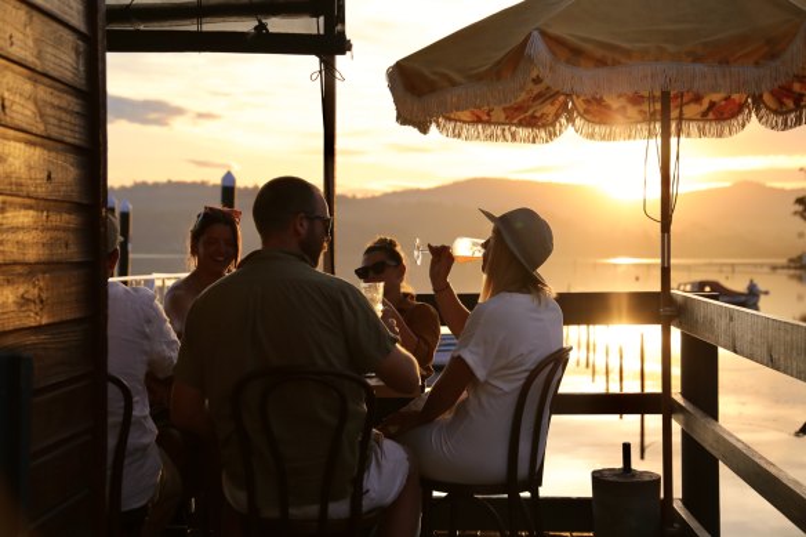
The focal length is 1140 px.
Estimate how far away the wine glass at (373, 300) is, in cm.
383.3
